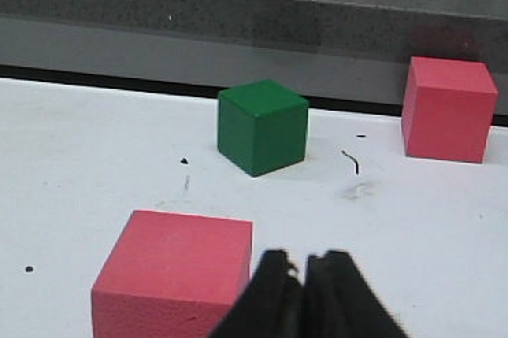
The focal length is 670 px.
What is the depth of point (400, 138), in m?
0.55
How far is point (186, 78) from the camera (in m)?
0.58
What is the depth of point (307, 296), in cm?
11.5
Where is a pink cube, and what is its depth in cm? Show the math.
Pixel: (451, 95)
Edge pixels: (444, 159), (453, 61)
Size in pixels = √((453 - 444)² + (159 - 61)²) = 98 px
Real size ≈ 7.8 cm
Distance from the camera = focal length × real size / size in pixels = 670 × 7.8 / 98 = 53.3 cm
